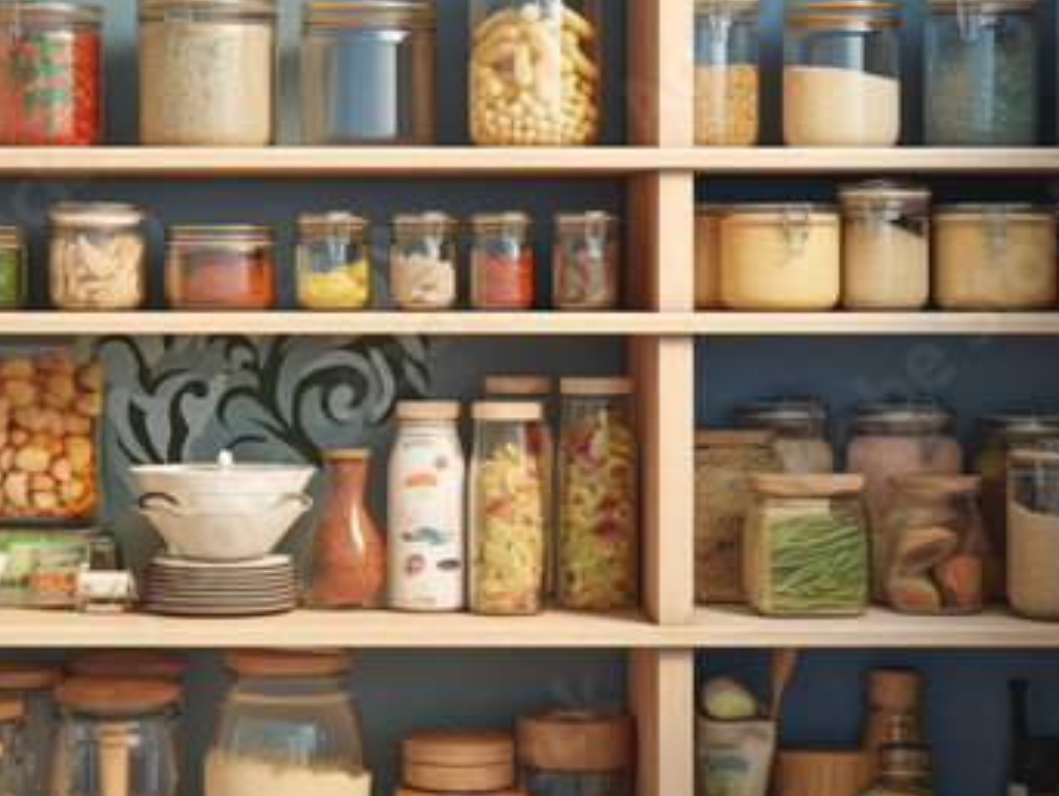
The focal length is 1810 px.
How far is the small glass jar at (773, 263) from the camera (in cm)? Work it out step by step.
Edge pixels: (719, 258), (841, 258)
True size ≈ 16.1 cm
Size in the image = 841 − 719 = 122 px
Distance = focal length × true size / size in the image = 1810 × 16.1 / 122 = 238.9 cm
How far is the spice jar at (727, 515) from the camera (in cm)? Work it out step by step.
Edge pixels: (738, 429), (738, 603)
True size ≈ 24.7 cm
Size in the image = 603 − 429 = 174 px
Distance = focal length × true size / size in the image = 1810 × 24.7 / 174 = 256.9 cm
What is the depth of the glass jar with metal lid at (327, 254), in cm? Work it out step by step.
Edge pixels: (332, 211), (332, 310)
True size ≈ 13.4 cm
Size in the image = 310 − 211 = 99 px
Distance = focal length × true size / size in the image = 1810 × 13.4 / 99 = 245.0 cm
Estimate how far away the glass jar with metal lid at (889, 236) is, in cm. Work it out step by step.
Edge pixels: (884, 179), (884, 310)
True size ≈ 17.6 cm
Size in the image = 310 − 179 = 131 px
Distance = focal length × true size / size in the image = 1810 × 17.6 / 131 = 243.2 cm
